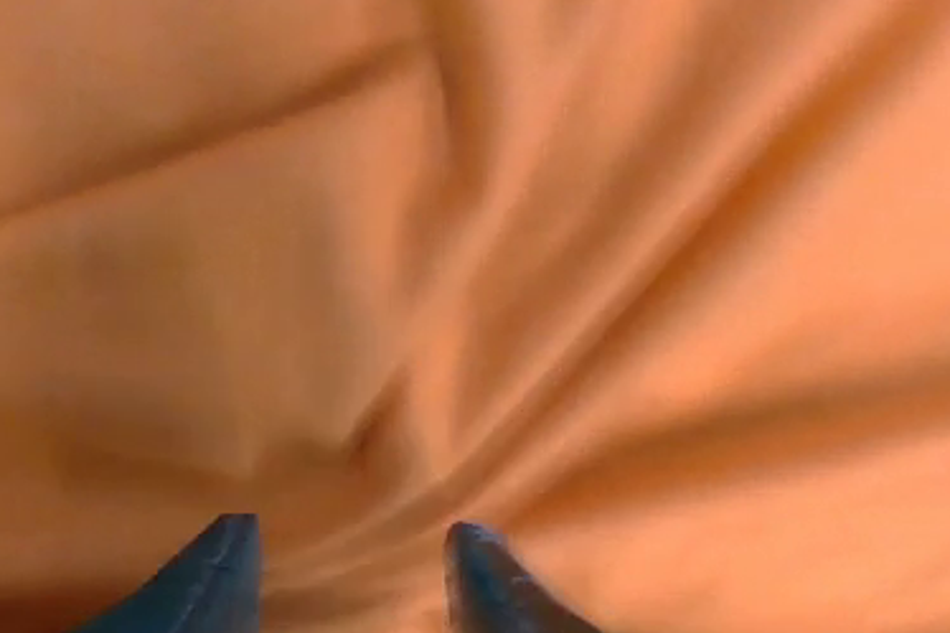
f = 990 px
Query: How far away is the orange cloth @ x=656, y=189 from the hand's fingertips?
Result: Approx. 0.084m
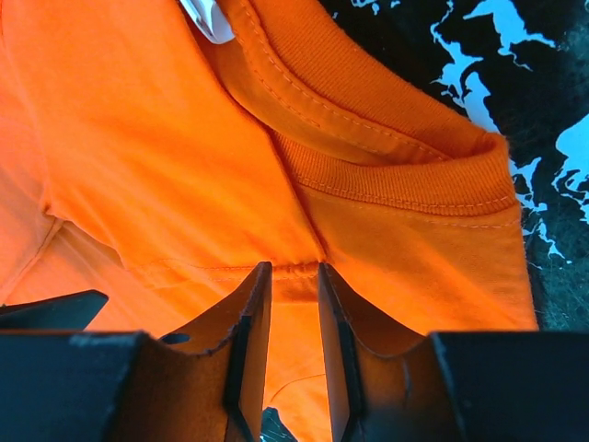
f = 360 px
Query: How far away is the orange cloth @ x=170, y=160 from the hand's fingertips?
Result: Approx. 0.075m
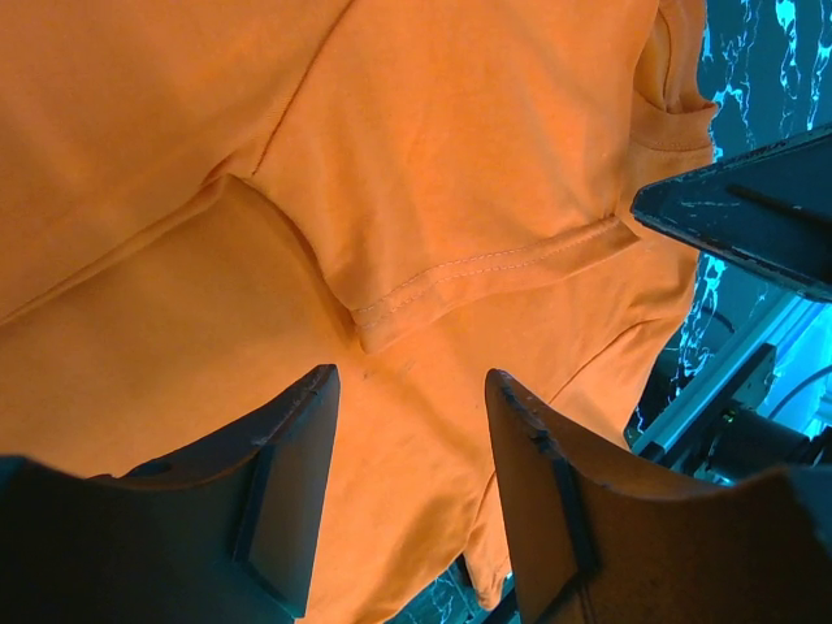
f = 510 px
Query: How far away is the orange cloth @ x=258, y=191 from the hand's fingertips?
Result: Approx. 0.070m
